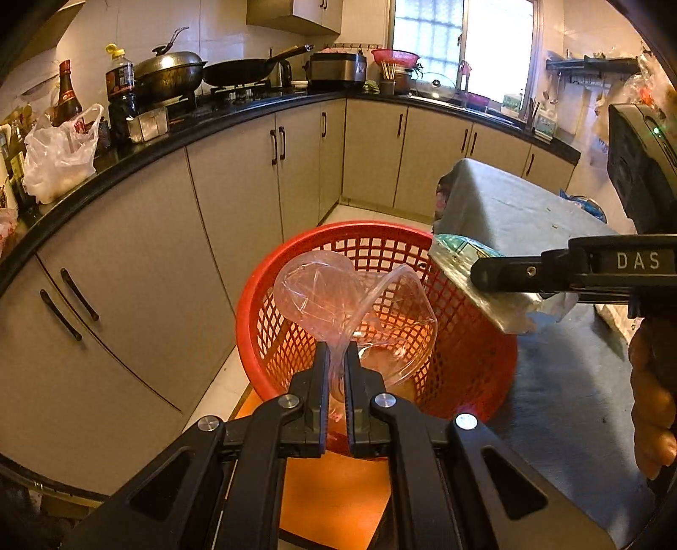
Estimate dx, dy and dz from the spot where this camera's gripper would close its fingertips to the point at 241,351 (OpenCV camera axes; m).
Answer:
(-0.057, 0.008, 0.016)

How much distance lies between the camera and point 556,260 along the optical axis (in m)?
0.08

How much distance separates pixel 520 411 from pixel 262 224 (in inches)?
35.66

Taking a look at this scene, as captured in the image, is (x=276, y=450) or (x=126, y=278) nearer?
(x=276, y=450)

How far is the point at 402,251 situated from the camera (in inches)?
10.03

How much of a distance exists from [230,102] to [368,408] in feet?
3.06

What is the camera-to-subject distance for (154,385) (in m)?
0.52

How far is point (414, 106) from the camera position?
3.742 ft

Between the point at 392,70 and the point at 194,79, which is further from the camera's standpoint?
the point at 392,70

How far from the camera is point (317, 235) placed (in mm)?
235

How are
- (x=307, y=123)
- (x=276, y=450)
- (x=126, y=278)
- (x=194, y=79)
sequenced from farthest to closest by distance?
(x=307, y=123) > (x=194, y=79) > (x=126, y=278) > (x=276, y=450)

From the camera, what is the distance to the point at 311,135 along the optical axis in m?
1.02

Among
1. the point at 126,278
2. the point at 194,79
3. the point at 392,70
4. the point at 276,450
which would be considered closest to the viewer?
the point at 276,450

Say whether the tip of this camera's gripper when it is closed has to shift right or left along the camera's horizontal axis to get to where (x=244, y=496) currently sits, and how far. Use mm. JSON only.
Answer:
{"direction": "left", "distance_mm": 20}

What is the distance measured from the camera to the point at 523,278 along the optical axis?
101 millimetres

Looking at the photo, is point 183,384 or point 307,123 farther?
point 307,123

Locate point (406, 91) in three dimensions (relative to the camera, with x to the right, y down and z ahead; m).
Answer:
(0.474, -1.287, 1.369)

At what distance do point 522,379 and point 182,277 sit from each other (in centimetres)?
68.2

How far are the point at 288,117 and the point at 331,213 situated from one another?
874mm

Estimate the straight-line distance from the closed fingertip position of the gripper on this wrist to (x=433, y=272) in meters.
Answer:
0.15

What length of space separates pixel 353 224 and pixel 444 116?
52.67 inches

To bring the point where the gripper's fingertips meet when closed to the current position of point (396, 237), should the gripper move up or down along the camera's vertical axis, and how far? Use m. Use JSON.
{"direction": "up", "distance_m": 0.079}

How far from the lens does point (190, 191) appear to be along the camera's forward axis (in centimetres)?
51.6

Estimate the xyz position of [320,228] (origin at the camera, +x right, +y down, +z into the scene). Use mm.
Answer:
(-15, -50, 238)

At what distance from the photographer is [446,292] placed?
0.779 feet

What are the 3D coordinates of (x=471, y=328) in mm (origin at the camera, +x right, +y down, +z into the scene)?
(119, 41, 205)

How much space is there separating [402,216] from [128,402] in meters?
1.70
